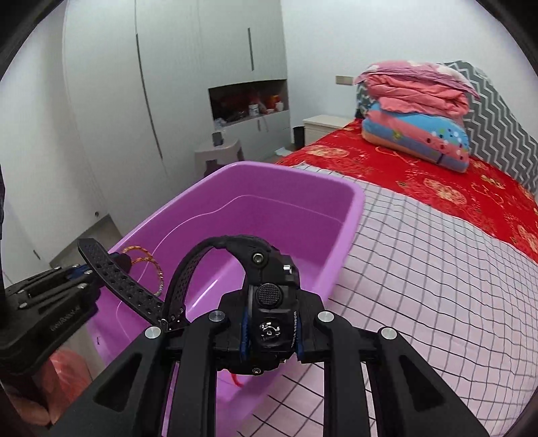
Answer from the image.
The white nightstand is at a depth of 163 centimeters.
